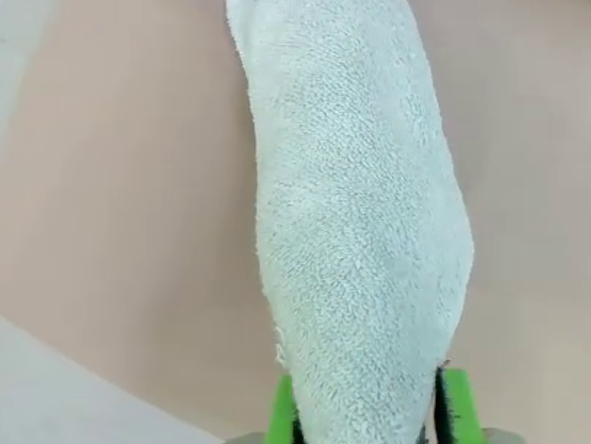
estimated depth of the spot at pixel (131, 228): 299mm.
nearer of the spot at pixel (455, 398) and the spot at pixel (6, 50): The spot at pixel (455, 398).
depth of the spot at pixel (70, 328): 317mm.
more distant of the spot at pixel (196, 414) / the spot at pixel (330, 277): The spot at pixel (196, 414).
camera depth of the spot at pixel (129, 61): 277mm.
